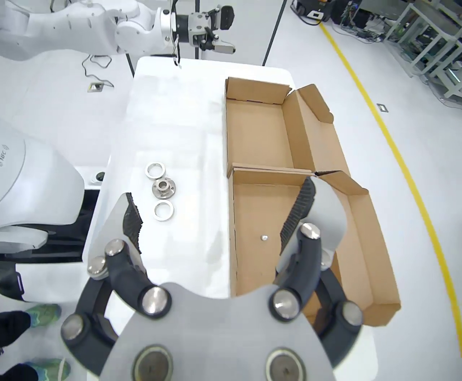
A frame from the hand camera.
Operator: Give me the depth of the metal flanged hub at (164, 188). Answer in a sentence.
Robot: In camera coordinates, the metal flanged hub at (164, 188) has a depth of 420mm.
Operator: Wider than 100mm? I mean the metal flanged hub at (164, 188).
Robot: No
